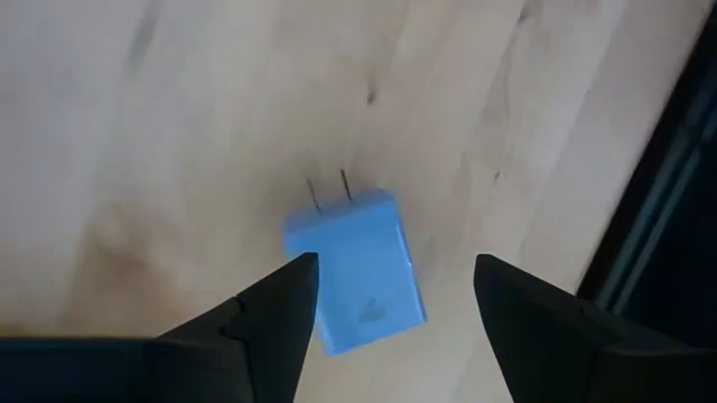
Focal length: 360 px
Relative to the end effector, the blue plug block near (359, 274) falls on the left.
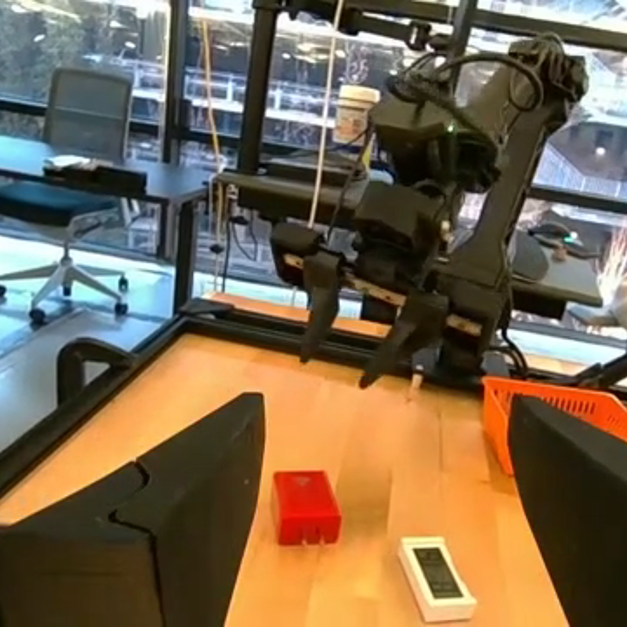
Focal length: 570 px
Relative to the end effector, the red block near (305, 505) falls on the left.
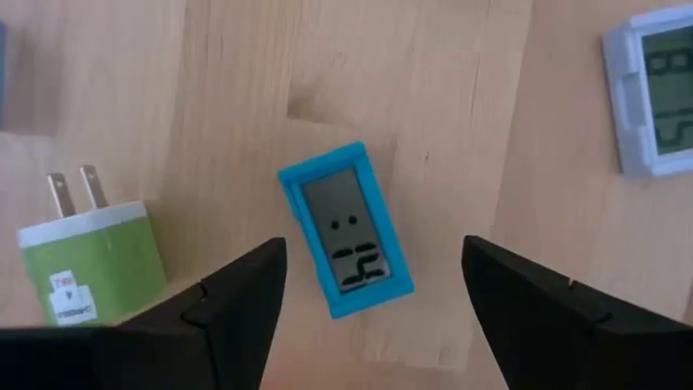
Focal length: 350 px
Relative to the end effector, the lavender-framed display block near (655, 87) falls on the right.
